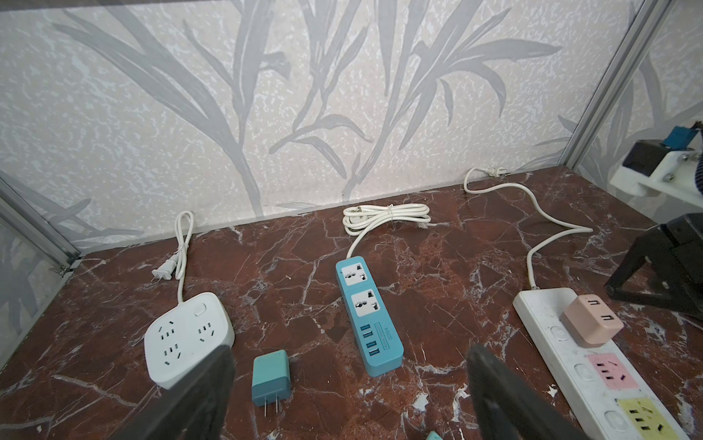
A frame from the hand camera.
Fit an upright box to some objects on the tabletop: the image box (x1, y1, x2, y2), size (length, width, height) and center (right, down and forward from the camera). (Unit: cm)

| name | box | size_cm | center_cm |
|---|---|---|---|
| teal power adapter | [252, 349, 291, 414] | [4.7, 4.3, 2.8] | [-9.6, 18.3, 30.6] |

